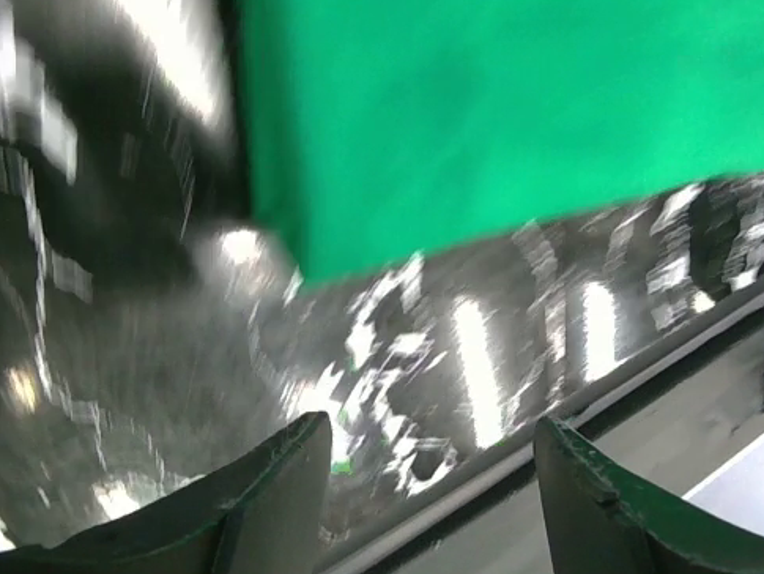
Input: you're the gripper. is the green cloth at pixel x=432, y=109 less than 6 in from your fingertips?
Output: yes
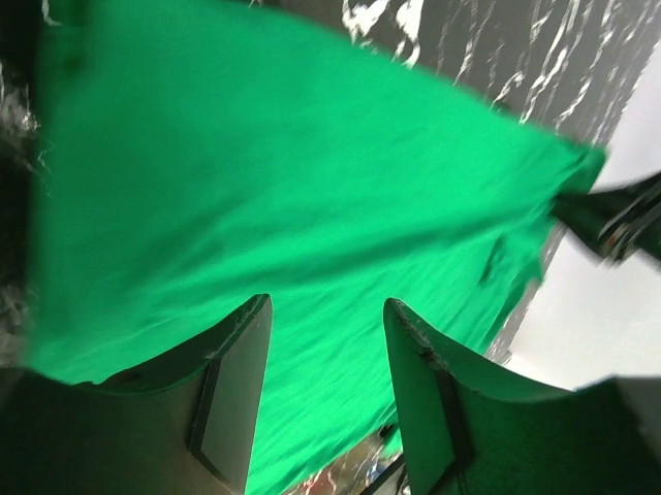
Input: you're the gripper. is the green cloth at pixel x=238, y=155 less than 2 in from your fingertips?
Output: no
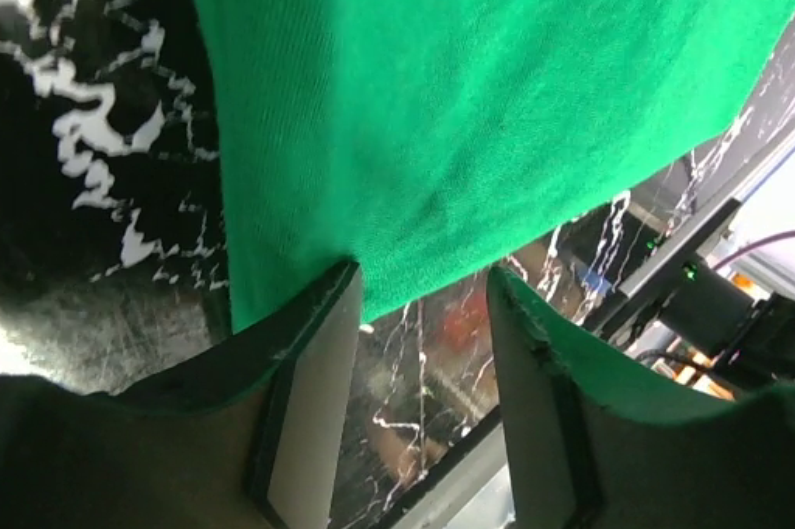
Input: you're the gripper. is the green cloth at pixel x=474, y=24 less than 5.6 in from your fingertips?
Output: yes
